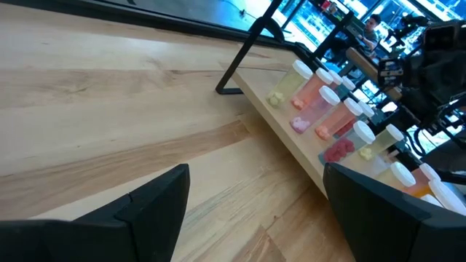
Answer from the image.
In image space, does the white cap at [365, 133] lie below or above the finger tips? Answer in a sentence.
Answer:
In the photo, the white cap at [365, 133] is above the finger tips.
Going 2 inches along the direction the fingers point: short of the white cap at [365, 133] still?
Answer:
yep
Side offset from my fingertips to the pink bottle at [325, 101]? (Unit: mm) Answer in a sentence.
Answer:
Measured sideways from the fingers, the position of the pink bottle at [325, 101] is 93 millimetres right.
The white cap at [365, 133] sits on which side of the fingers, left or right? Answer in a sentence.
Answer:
To grasp the white cap at [365, 133], the jaws have to slide right.
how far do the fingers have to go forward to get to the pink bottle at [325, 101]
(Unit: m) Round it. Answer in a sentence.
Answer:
In the pointing direction, the distance still to close between the jaws and the pink bottle at [325, 101] is 0.17 metres.
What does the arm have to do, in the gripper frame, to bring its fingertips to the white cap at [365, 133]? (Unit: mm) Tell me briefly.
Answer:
You'd move 127 millimetres right, 30 millimetres down and 138 millimetres forward.
